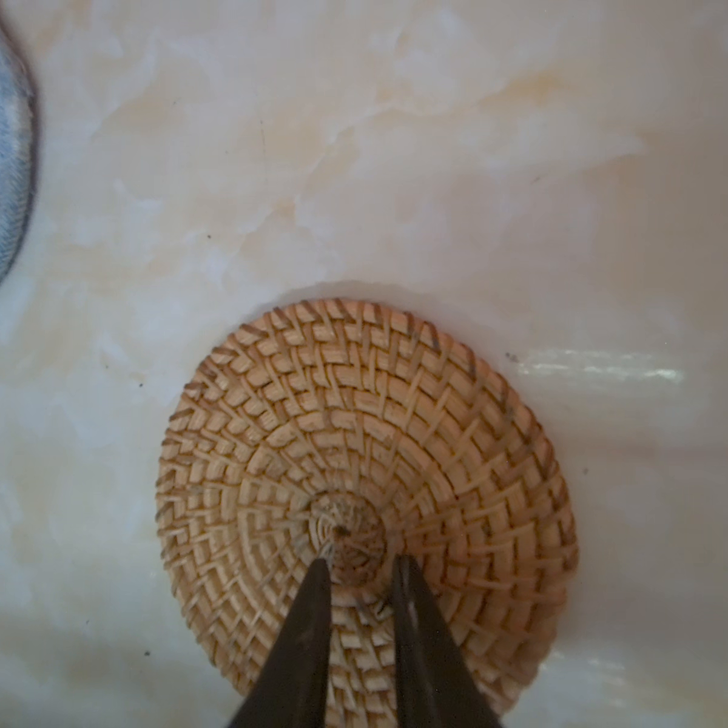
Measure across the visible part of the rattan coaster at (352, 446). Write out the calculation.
Physical size ≈ 10.7 cm
Edges: (158, 532), (566, 490)
Apparent size = sqrt((566 - 158)^2 + (532 - 490)^2) = 410 px
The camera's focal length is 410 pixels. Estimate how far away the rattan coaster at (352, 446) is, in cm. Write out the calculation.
Depth = focal length * physical size / apparent size = 410 * 10.7 / 410 = 10.7 cm
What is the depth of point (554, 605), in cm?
9.0
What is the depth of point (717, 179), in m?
0.083
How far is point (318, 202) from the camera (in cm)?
10.5
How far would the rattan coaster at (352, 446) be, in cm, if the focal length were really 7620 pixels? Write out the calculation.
Depth = focal length * physical size / apparent size = 7620 * 10.7 / 410 = 198.9 cm
